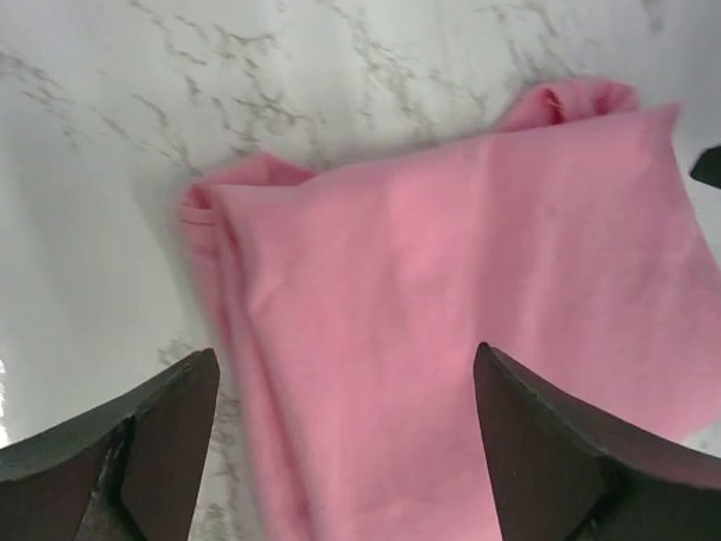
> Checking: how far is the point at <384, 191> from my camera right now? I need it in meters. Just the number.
0.224
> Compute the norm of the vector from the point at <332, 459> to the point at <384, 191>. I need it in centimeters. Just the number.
10.8
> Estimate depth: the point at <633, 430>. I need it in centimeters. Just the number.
9.0
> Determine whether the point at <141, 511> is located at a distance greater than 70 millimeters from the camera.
Yes
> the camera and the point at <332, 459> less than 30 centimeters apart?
Yes
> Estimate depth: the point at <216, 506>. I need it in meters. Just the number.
0.224
